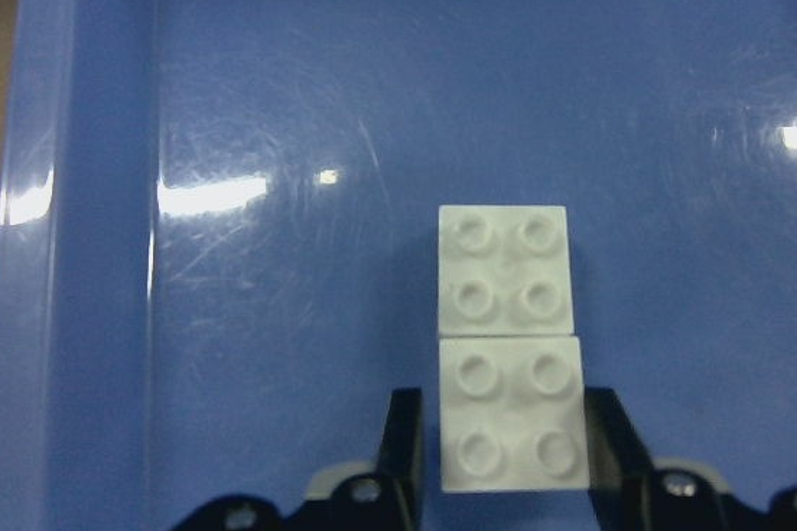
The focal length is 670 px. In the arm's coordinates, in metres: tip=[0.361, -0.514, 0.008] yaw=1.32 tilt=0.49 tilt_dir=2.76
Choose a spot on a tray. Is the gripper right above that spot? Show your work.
Tray: pixel (292, 46)
Spot straight below the gripper: (504, 433)
Error right in the picture ≈ -0.058 m
Error up in the picture ≈ 0.111 m
Picture right, in the arm's axes = (cos(yaw), sin(yaw)) = (cos(1.32), sin(1.32)) = (0.248, 0.969)
Picture up, in the arm's axes = (-sin(yaw), cos(yaw)) = (-0.969, 0.248)
Move = error right · picture right + error up · picture up = -0.058 · (0.248, 0.969) + 0.111 · (-0.969, 0.248) = (-0.122, -0.029) m
Goal = tip + move = (0.361, -0.514) + (-0.122, -0.029) = (0.239, -0.543) m
Length of the move = √((-0.122)² + (-0.029)²) = 0.125 m
Lined up (within 0.02 m)? 0.125 ≥ 0.02, so no
